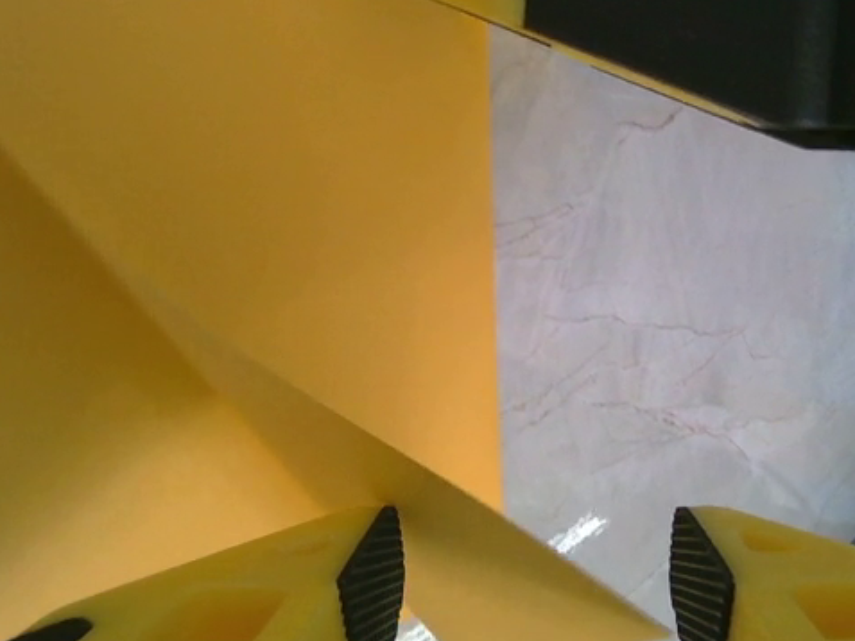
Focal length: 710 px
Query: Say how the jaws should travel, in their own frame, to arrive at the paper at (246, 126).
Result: 45 millimetres left, 45 millimetres up, 42 millimetres forward
